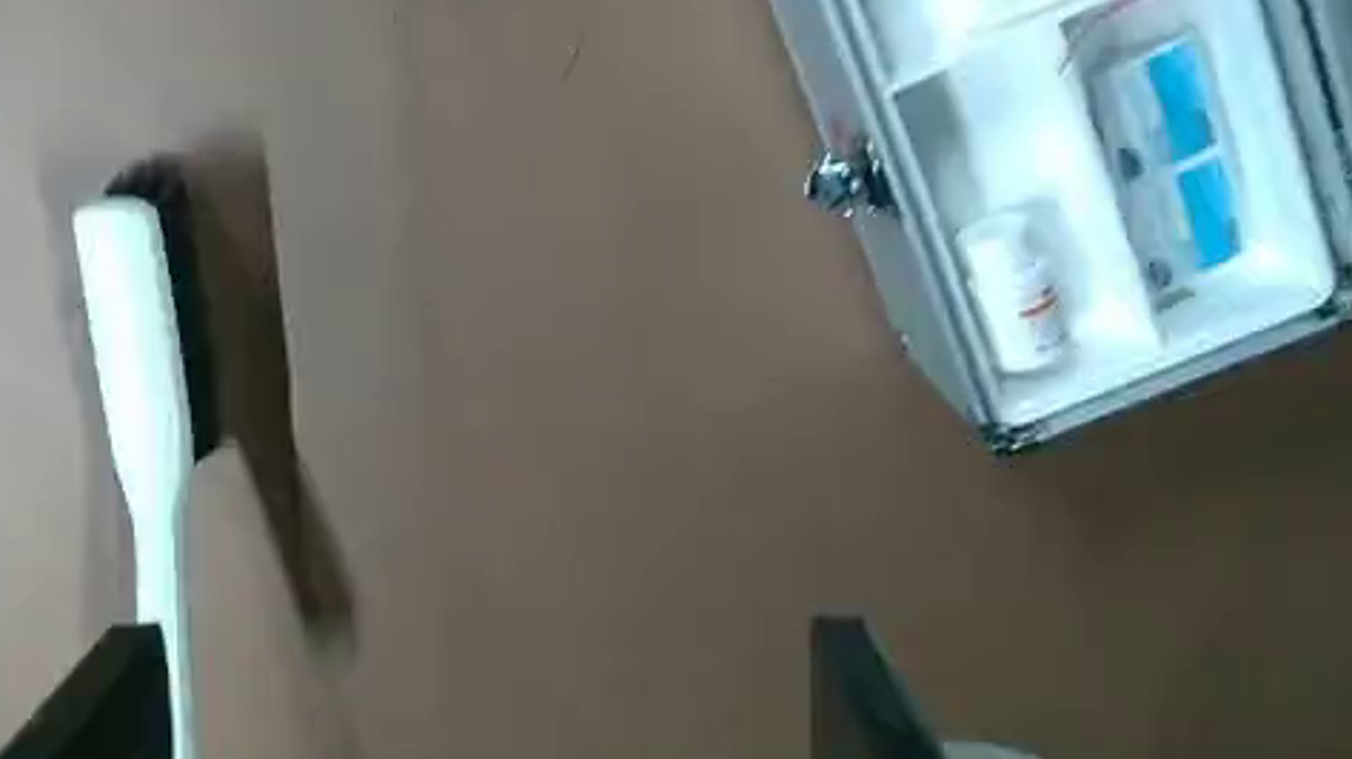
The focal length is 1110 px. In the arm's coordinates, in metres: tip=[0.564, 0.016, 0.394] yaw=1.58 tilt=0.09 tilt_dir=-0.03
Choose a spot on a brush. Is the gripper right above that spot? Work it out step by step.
Brush: pixel (135, 238)
Spot straight below the gripper: (547, 197)
Gap right in the picture ≈ -0.180 m
Gap up in the picture ≈ -0.008 m
Picture right, in the arm's axes = (cos(yaw), sin(yaw)) = (cos(1.58), sin(1.58)) = (-0.009, 1.000)
Picture up, in the arm's axes = (-sin(yaw), cos(yaw)) = (-1.000, -0.009)
Move = gap right * picture right + gap up * picture up = -0.180 * (-0.009, 1.000) + (-0.008) * (-1.000, -0.009) = (0.010, -0.180) m
Goal = tip + move = (0.564, 0.016) + (0.010, -0.180) = (0.574, -0.164) m
Distance to move = sqrt(0.010^2 + (-0.180)^2) = 0.180 m
Lined up (within 0.02 m)? 0.180 >= 0.02, so no
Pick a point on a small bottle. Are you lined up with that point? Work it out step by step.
Small bottle: pixel (1008, 269)
Spot straight below the gripper: (547, 197)
Gap right in the picture ≈ 0.183 m
Gap up in the picture ≈ -0.014 m
Picture right, in the arm's axes = (cos(yaw), sin(yaw)) = (cos(1.58), sin(1.58)) = (-0.009, 1.000)
Picture up, in the arm's axes = (-sin(yaw), cos(yaw)) = (-1.000, -0.009)
Move = gap right * picture right + gap up * picture up = 0.183 * (-0.009, 1.000) + (-0.014) * (-1.000, -0.009) = (0.012, 0.183) m
Goal = tip + move = (0.564, 0.016) + (0.012, 0.183) = (0.576, 0.199) m
Distance to move = sqrt(0.012^2 + 0.183^2) = 0.183 m
Lined up (within 0.02 m)? 0.183 >= 0.02, so no
